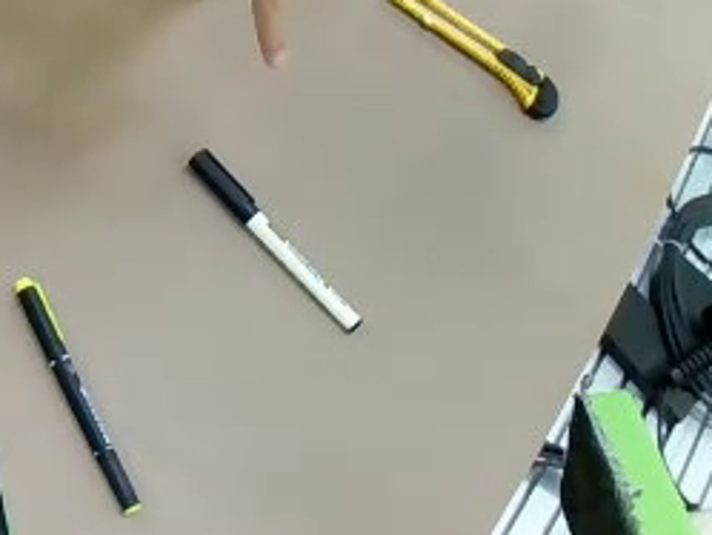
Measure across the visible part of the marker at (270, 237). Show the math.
Physical span ≈ 13.7 cm
Edge pixels: (196, 156), (355, 328)
Span in pixels = √((355 − 196)² + (328 − 156)²) = 234 px
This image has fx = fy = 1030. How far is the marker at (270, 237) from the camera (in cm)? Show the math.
Depth = focal length × physical span ÷ span in pixels = 1030 × 13.7 ÷ 234 = 60.3 cm
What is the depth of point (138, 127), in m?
0.613
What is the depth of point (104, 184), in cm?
58.9
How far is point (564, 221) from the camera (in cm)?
68.1
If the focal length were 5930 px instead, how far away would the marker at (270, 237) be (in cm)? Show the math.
Depth = focal length × physical span ÷ span in pixels = 5930 × 13.7 ÷ 234 = 347.2 cm
